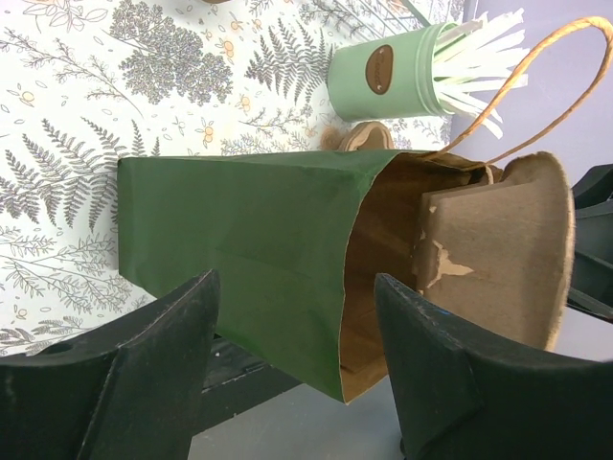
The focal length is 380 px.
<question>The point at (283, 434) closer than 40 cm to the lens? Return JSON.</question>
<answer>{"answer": false}</answer>
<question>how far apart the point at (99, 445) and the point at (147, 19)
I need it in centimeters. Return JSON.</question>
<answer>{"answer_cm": 38.5}</answer>
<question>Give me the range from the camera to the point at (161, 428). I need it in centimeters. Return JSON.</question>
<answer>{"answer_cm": 8.8}</answer>
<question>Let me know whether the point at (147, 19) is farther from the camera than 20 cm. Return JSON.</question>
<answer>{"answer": true}</answer>
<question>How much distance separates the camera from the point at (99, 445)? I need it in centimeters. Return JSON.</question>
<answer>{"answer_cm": 6.6}</answer>
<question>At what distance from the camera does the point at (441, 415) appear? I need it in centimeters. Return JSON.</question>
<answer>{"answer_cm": 7.8}</answer>
